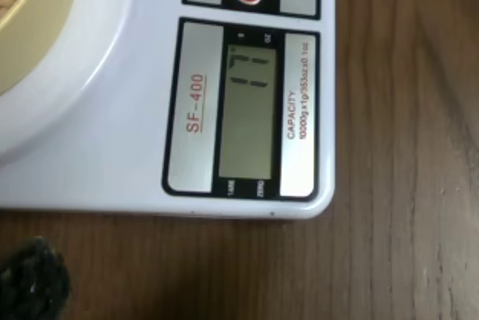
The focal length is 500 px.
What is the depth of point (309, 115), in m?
0.19
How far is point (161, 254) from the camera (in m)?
0.18
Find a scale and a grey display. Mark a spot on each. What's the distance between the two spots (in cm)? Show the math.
Scale: at (166, 118), depth ~ 17.9 cm
Grey display: at (250, 60), depth ~ 19.4 cm
Gap across the image ~ 3.6 cm
Depth gap = 19.4 - 17.9 = 1.5 cm
Total distance = sqrt(gap across the image**2 + depth gap**2) = sqrt(3.6**2 + 1.5**2) = 3.9 cm
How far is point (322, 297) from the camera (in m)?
0.19
